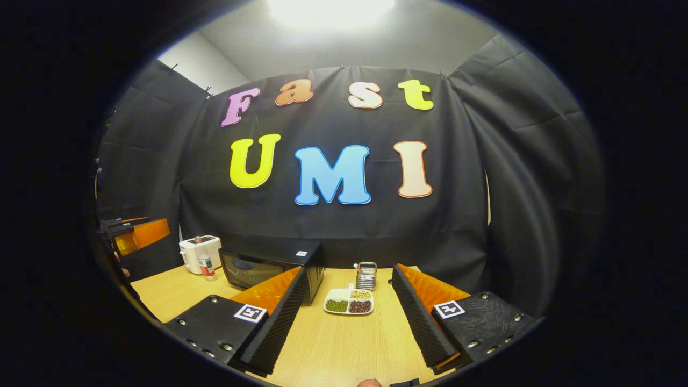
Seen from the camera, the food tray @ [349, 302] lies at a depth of 448 mm.
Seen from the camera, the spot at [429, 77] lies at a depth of 720 mm.
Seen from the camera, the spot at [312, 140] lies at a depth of 751 mm.
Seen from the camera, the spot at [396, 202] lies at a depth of 712 mm.
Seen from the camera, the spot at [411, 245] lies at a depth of 700 mm.
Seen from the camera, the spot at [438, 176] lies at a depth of 695 mm.
